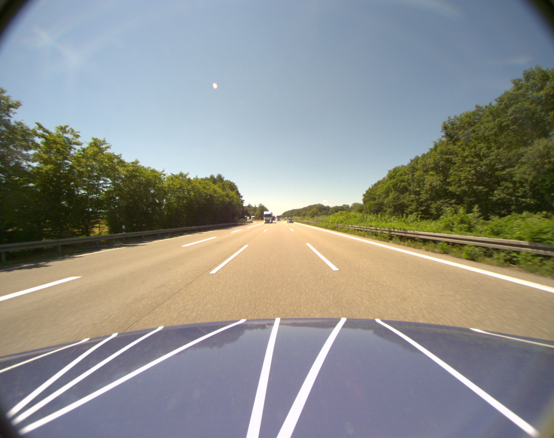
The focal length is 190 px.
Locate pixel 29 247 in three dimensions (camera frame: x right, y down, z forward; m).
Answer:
(-10.96, 1.15, 8.58)

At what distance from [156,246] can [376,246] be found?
13.7 m

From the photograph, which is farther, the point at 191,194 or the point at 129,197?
the point at 191,194

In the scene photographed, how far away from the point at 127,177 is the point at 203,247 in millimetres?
9516

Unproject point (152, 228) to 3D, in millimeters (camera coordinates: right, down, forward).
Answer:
(-13152, 715, 20348)

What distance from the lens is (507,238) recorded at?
609 centimetres

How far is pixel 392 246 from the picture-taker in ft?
33.5

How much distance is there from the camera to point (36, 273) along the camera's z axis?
6786 millimetres

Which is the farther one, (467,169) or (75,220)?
(467,169)

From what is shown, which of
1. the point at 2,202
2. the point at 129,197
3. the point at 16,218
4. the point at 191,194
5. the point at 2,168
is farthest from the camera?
the point at 191,194

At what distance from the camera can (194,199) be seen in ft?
93.0

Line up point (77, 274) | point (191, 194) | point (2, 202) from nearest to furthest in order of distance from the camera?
point (77, 274)
point (2, 202)
point (191, 194)

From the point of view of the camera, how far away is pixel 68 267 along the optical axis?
24.4 ft

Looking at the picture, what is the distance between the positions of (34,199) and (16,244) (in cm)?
248

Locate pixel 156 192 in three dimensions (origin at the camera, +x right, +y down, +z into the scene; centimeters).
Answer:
(-1367, -322, 2188)

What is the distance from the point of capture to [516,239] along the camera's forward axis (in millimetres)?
5700

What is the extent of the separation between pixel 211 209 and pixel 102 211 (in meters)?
22.6

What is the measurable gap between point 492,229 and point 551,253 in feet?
6.35

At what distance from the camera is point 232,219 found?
54.1m

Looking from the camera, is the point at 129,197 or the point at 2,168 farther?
the point at 129,197

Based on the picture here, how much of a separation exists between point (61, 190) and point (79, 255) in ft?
19.4

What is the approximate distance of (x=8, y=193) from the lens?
9.33m

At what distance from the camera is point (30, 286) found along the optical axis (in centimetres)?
533
